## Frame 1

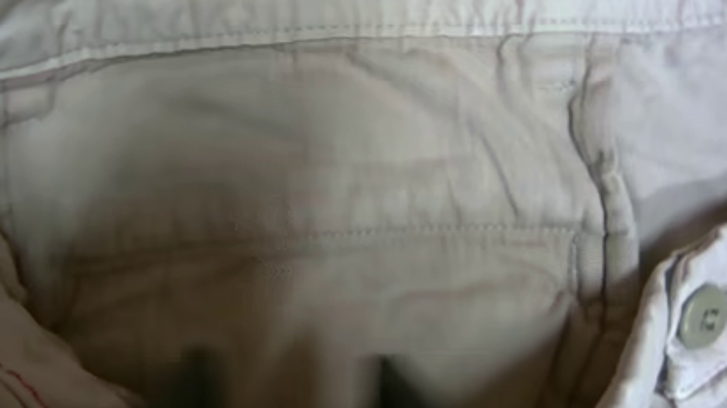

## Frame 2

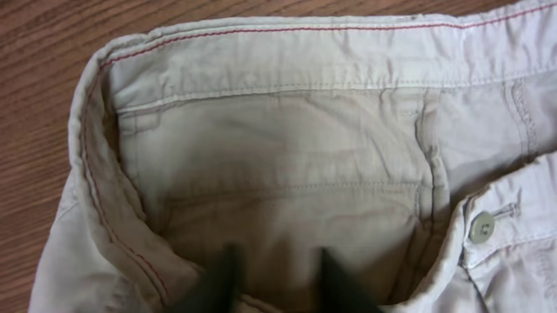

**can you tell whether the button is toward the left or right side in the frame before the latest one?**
right

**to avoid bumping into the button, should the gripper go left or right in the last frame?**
left

